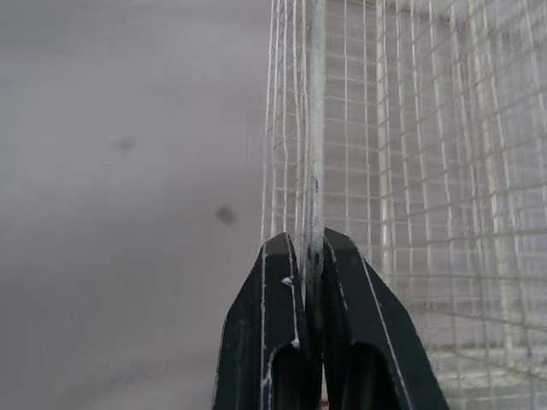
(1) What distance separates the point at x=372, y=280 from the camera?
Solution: The camera is 6.9 cm from the point at x=372, y=280.
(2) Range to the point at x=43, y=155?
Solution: 15.5 cm from the camera.
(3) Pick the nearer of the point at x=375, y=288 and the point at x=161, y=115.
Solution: Looks like the point at x=375, y=288.
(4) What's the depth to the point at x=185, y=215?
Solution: It's about 16.5 cm away.
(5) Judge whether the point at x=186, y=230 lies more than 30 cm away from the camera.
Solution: no
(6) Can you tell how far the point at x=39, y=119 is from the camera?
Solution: Roughly 15.7 cm from the viewpoint.
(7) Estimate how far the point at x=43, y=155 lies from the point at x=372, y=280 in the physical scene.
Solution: My estimate is 16.0 cm.
